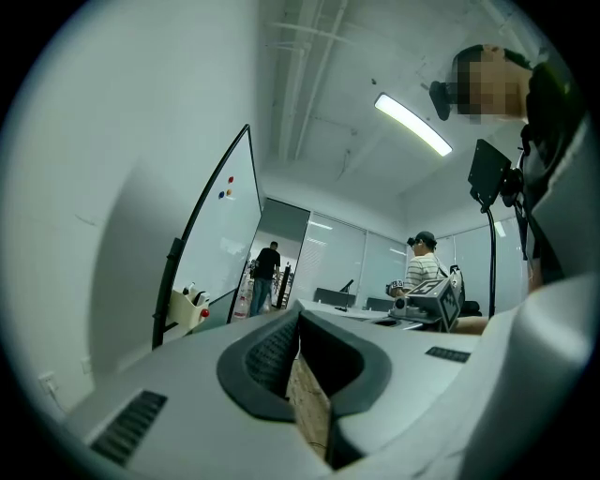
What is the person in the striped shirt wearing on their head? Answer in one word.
Cap
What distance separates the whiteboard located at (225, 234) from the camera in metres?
0.67 m
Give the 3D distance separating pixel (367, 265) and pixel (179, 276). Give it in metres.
2.68 m
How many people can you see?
I can see three people.
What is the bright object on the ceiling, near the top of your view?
It is a long ceiling light that is switched on.
